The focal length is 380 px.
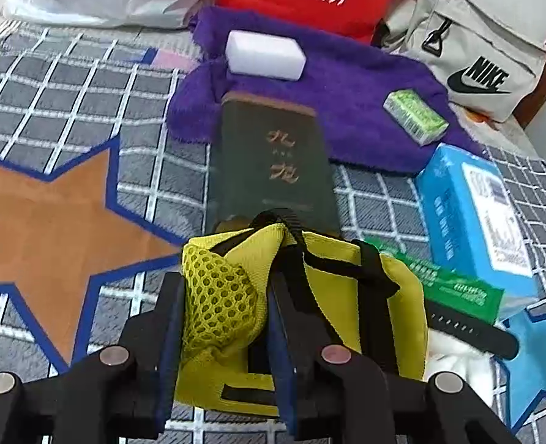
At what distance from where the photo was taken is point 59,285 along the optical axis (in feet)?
0.671

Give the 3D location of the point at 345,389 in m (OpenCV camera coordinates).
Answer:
(0.015, 0.033, 0.069)

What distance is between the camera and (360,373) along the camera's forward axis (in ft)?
0.241

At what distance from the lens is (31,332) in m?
0.182

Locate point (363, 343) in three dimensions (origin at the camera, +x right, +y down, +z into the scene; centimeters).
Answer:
(3.5, 4.6, 13.4)

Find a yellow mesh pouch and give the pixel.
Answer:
(308,302)

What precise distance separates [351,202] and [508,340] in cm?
18.1

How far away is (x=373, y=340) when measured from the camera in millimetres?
132

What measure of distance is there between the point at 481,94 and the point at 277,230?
22.38 inches

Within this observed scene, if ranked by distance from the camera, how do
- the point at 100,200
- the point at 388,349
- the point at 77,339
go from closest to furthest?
1. the point at 388,349
2. the point at 77,339
3. the point at 100,200

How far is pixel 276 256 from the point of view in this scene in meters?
0.120

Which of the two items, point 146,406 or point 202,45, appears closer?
point 146,406

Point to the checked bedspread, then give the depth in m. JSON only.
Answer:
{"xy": [14, 106], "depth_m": 0.266}

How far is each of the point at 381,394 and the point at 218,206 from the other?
161 millimetres

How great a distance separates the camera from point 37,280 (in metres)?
0.200

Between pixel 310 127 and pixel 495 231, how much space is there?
0.187 m

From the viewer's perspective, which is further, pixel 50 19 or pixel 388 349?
pixel 50 19

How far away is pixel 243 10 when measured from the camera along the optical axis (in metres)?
0.408

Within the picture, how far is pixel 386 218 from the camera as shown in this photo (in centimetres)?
33.5
